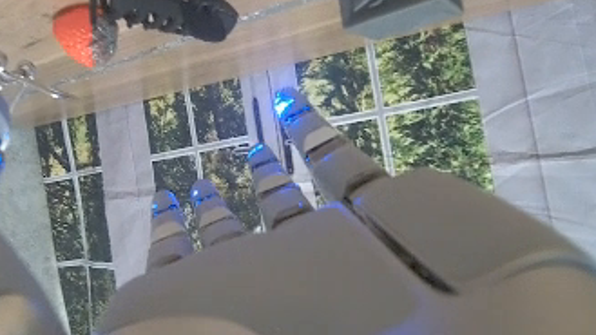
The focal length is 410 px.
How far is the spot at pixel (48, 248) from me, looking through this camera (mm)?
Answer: 912
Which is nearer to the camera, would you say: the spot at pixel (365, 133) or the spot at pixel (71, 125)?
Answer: spot at pixel (365, 133)
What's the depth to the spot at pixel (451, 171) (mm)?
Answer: 564
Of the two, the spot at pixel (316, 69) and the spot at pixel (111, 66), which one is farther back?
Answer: spot at pixel (316, 69)
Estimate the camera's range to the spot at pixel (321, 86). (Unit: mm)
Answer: 617
